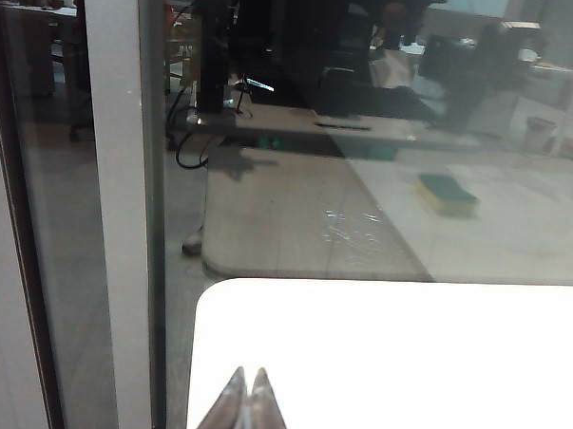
Q: In terms of distance from the camera, does the grey frame bar at (118, 211) exceed pixel (375, 282)?
A: no
Q: For my depth test, please say which of pixel (461, 321) and pixel (436, 366) is the farther object.
A: pixel (461, 321)
Q: Can you tell how far pixel (105, 89) is from the camera?
A: 31.7 centimetres
Q: Please tell me whether pixel (301, 294) or pixel (91, 128) is farther from the camera.
A: pixel (301, 294)
Q: How far is pixel (194, 289) from me, looking through this camera?
A: 49.7 centimetres
Q: Any idea how far pixel (194, 289) is from the grey frame bar at (118, 211)?
A: 16.5 centimetres
Q: How far does pixel (461, 321) sit from pixel (375, 282)?
A: 10.1 centimetres
